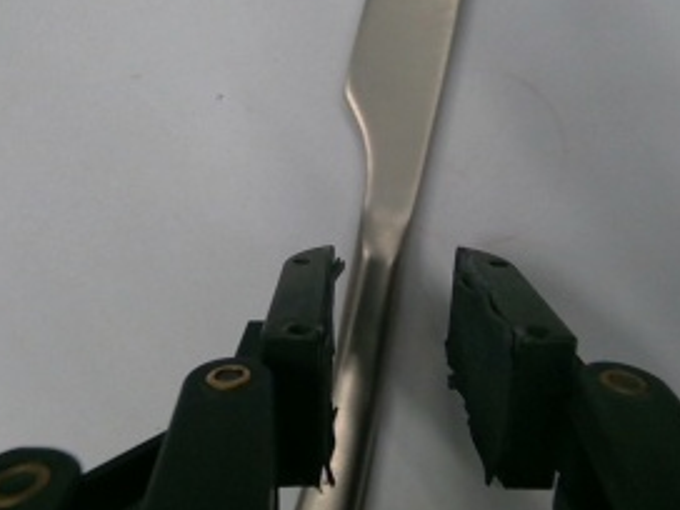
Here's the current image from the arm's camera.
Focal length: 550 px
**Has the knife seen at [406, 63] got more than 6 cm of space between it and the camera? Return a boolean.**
true

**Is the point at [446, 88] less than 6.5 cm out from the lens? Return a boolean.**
false

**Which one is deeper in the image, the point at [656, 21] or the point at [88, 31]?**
The point at [88, 31], I'd say.

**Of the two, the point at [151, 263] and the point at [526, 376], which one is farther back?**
The point at [151, 263], I'd say.

